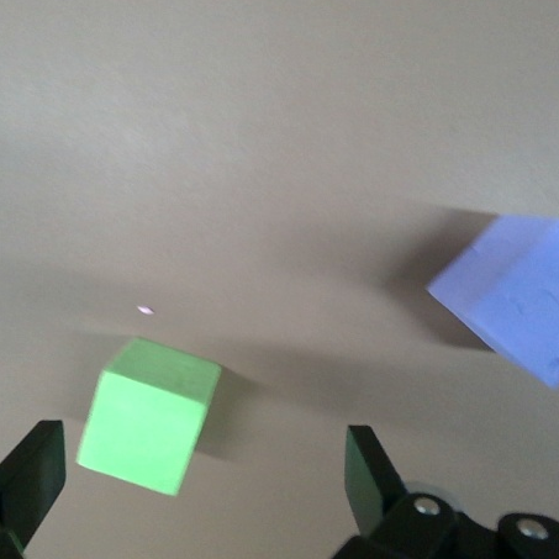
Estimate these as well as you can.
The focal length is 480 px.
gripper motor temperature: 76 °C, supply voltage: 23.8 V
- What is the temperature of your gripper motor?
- The gripper motor is at 76 °C.
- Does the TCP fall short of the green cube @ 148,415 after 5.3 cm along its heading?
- yes
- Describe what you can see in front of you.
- Two blocks, one bright green and one bluish-purple, sit apart on a plain greyish-beige surface, with soft shadows around them. A tiny pale fleck lies near the green block. Your black gripper fingers show at the bottom of the view, with the green block between and beyond them.
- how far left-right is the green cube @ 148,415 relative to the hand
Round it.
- left by 4 cm
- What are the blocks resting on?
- A plain greyish-beige surface
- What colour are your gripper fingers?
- Black
